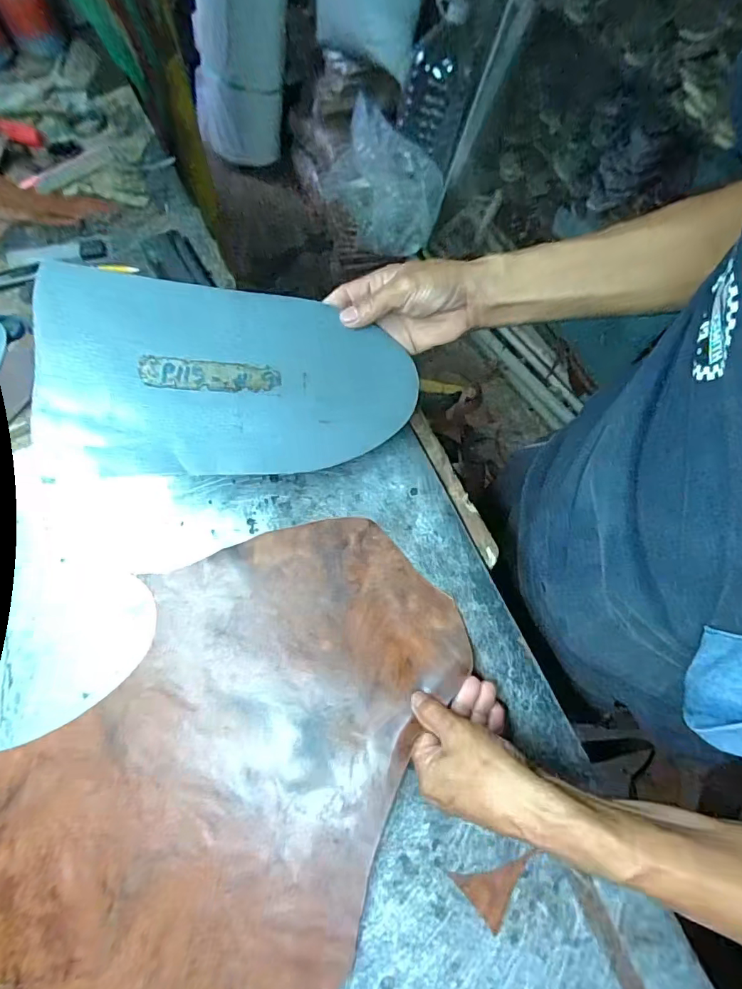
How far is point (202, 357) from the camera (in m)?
0.40
